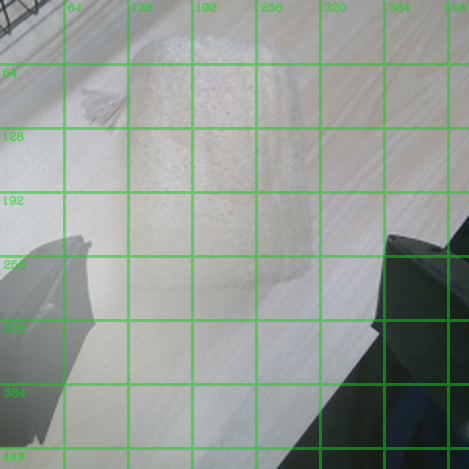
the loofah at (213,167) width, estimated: 6.0 cm
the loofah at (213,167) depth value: 12.4 cm
